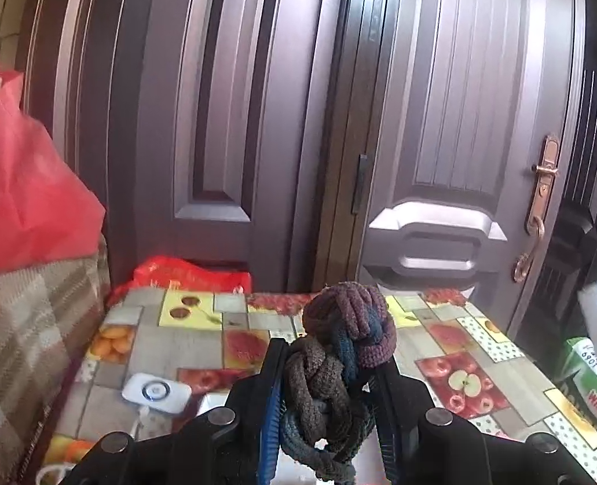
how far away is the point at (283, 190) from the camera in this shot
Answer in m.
Somewhere near 0.933 m.
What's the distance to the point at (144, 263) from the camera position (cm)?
Close to 92.7 cm.
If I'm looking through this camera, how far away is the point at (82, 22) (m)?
About 0.566 m from the camera.
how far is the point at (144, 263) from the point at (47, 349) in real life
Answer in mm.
Approximately 460 mm.
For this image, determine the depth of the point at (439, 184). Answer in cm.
Around 98.9 cm.
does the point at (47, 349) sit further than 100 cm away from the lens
nope
